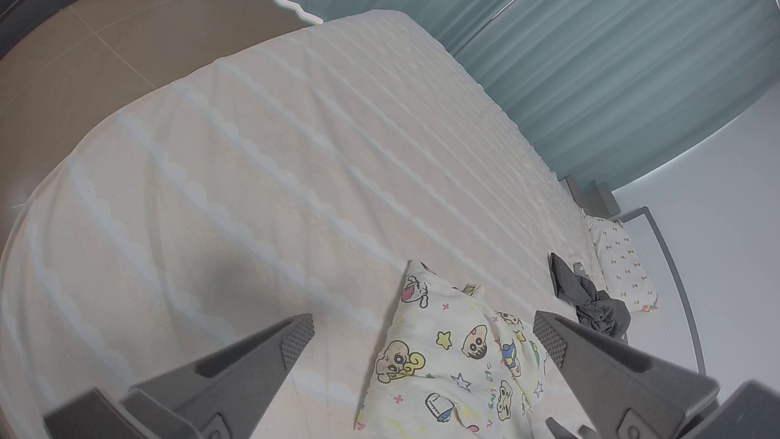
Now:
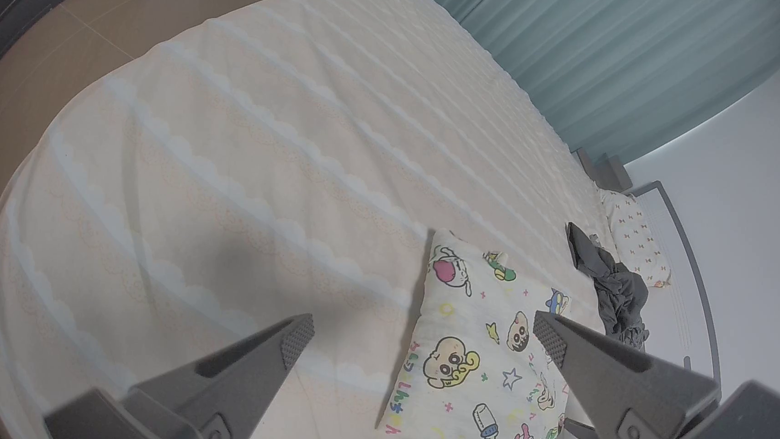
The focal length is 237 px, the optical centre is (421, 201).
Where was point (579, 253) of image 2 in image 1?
[560, 283]
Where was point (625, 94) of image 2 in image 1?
[613, 124]
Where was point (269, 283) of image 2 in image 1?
[274, 314]
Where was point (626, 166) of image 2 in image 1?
[614, 192]
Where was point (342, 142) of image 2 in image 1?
[337, 189]
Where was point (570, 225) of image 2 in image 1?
[552, 255]
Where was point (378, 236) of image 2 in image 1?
[366, 273]
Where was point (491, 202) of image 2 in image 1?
[472, 238]
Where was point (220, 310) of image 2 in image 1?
[233, 335]
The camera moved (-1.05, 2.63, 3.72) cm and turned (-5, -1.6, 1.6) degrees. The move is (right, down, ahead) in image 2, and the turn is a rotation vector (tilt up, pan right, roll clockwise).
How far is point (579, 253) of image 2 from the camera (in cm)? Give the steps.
Match in image 1: (560, 283)
Lens distortion: too large to triangulate
Estimated depth ≈ 54.8 cm
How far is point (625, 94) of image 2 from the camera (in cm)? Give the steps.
Match in image 1: (613, 124)
Lens distortion: too large to triangulate
Estimated depth ≈ 116.2 cm
